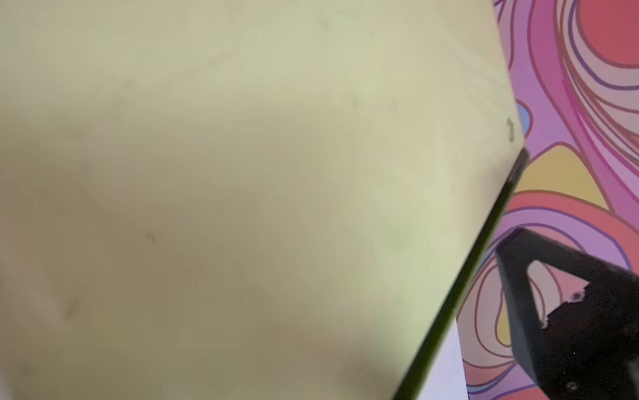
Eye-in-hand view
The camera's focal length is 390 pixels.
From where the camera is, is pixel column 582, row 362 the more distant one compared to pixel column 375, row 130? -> Yes
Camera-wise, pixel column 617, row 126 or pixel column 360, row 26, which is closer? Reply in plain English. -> Comparing how far pixel column 617, row 126 and pixel column 360, row 26 are from the camera, the nearer is pixel column 360, row 26.
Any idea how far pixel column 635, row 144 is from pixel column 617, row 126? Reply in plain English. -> Straight-line distance, pixel column 635, row 144 to pixel column 617, row 126: 2.8 centimetres.
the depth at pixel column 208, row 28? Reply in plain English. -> Pixel column 208, row 28 appears at a camera distance of 7.4 centimetres.
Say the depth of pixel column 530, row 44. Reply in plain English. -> The distance from the camera to pixel column 530, row 44 is 61.9 centimetres.
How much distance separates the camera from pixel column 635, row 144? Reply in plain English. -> The camera's distance to pixel column 635, row 144 comes out to 56.6 centimetres.
